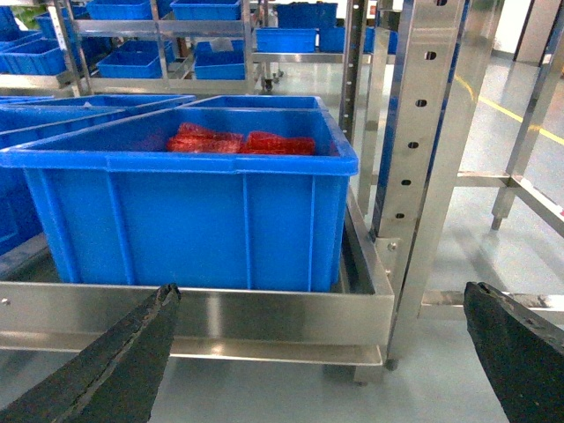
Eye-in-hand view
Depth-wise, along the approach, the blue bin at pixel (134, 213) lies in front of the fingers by 23.6 centimeters.
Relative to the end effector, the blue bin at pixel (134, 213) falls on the left.
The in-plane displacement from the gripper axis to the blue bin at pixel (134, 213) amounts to 16.9 centimeters left and 10.6 centimeters down.
